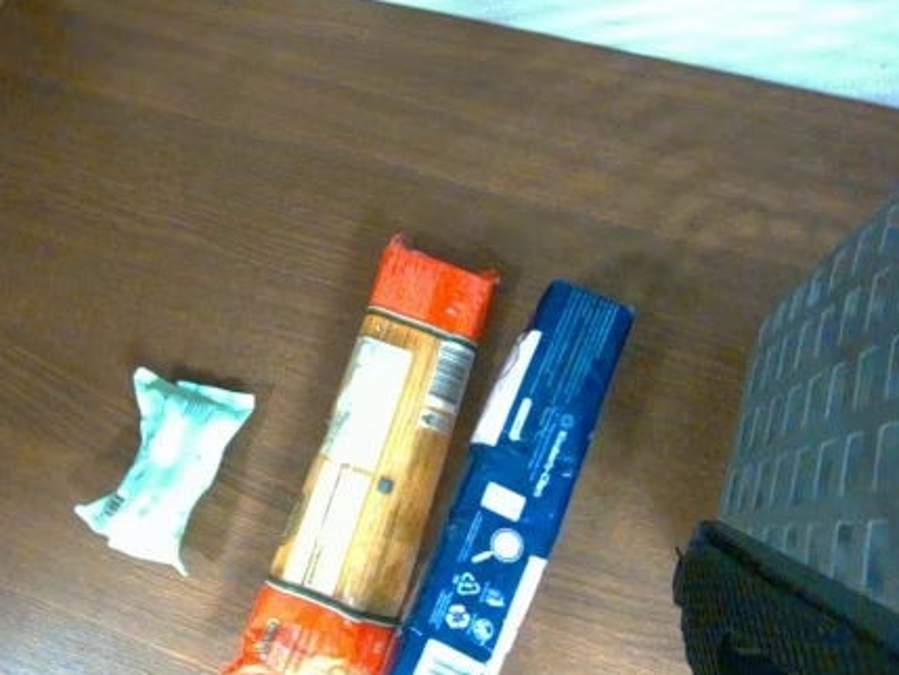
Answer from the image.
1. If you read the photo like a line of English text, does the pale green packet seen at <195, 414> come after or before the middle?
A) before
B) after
A
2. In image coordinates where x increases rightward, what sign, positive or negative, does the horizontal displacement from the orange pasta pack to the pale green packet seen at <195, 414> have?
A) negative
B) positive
A
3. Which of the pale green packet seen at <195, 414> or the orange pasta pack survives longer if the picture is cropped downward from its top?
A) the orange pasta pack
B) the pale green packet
A
